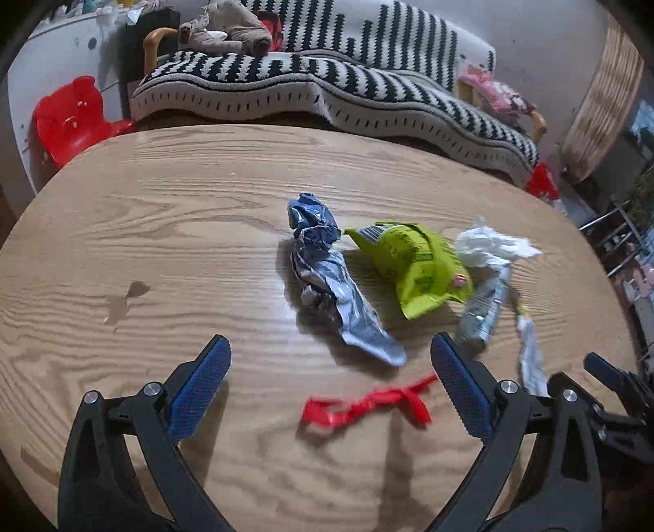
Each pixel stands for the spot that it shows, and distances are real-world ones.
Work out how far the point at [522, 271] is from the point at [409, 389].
22.5cm

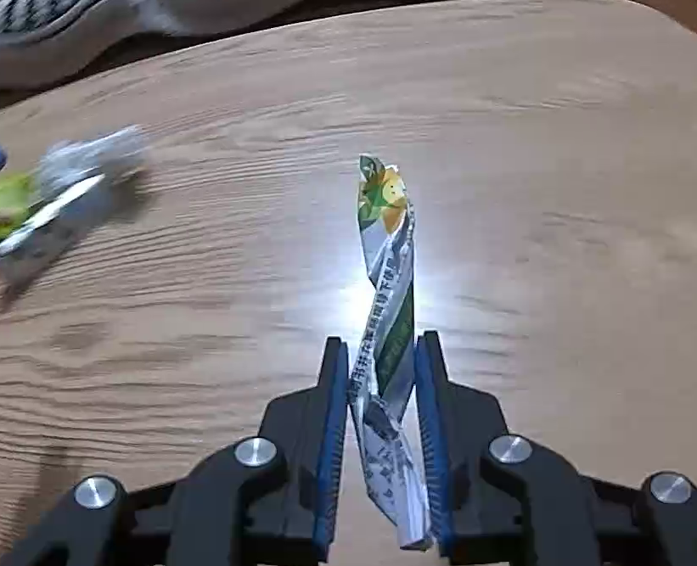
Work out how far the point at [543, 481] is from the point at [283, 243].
26.0cm

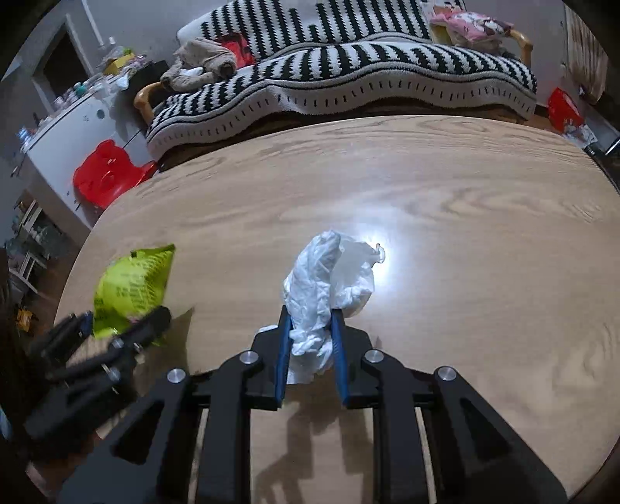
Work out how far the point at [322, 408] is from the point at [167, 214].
33.0cm

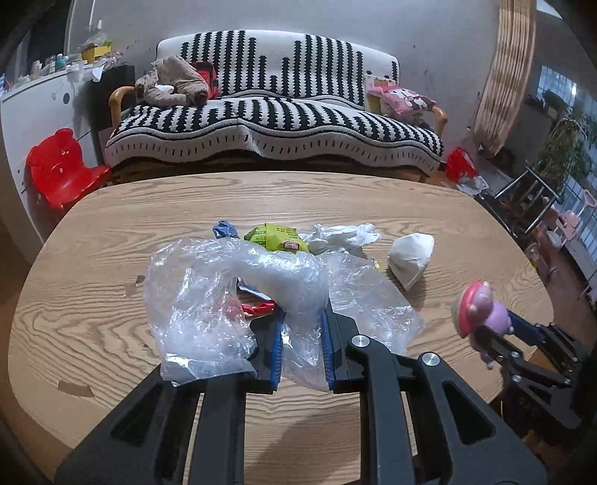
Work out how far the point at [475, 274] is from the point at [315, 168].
76.2cm

